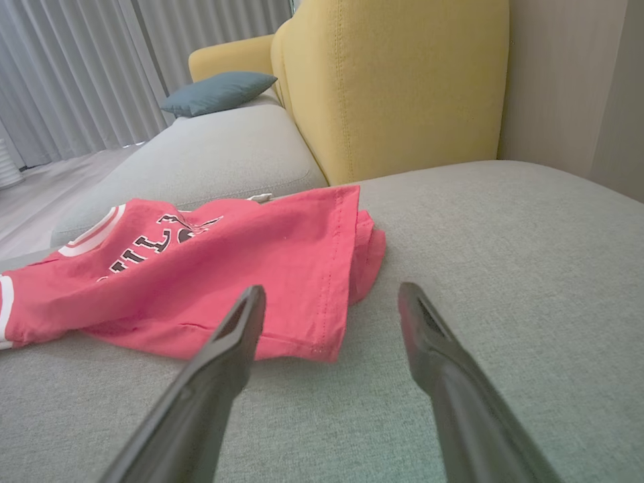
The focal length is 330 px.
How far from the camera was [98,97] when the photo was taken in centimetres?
325.8

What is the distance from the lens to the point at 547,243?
0.268 meters

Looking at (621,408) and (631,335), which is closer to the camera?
(621,408)

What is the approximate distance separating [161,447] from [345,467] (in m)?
0.122

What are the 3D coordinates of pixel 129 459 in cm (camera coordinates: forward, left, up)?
(5.7, 3.5, -4.0)

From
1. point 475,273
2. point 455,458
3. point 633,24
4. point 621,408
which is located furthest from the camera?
point 633,24

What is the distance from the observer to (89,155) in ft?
11.003

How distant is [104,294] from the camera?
8.63 inches

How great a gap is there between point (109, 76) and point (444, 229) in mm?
3892

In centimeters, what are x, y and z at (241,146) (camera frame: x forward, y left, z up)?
(81.8, 19.4, 22.7)

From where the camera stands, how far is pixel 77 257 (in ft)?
1.047

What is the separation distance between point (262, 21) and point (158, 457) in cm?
383.7

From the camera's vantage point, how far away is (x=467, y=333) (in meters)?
0.200

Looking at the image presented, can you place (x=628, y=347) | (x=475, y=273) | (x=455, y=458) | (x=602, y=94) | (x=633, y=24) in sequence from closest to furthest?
(x=455, y=458)
(x=628, y=347)
(x=475, y=273)
(x=633, y=24)
(x=602, y=94)

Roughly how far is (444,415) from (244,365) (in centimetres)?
4.9

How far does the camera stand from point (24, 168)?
3390mm

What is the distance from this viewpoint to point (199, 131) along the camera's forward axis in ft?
3.686

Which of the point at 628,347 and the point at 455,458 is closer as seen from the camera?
the point at 455,458

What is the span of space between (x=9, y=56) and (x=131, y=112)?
1077 millimetres

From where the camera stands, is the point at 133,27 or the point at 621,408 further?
the point at 133,27

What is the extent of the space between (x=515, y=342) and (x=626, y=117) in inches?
17.29

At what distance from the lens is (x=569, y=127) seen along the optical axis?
1.581ft

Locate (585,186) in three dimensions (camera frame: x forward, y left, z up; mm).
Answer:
(370, -300, 63)
